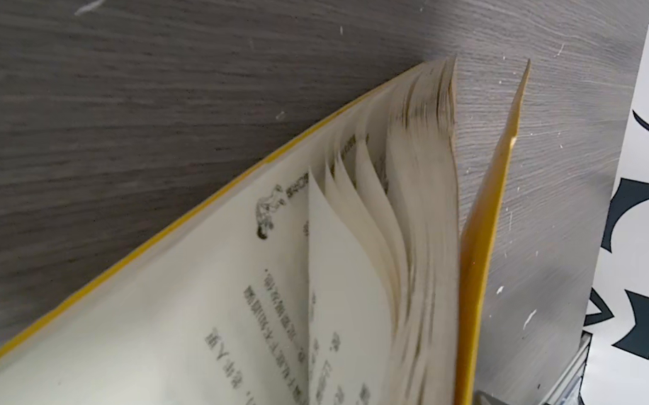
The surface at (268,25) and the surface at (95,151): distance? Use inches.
roughly 2.6 in

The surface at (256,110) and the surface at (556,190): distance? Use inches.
roughly 14.4 in

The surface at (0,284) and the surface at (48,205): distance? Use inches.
roughly 0.8 in

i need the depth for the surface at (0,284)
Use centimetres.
roughly 12.9 cm

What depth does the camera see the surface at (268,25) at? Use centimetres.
roughly 16.8 cm

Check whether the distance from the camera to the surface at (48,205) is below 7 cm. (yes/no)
no

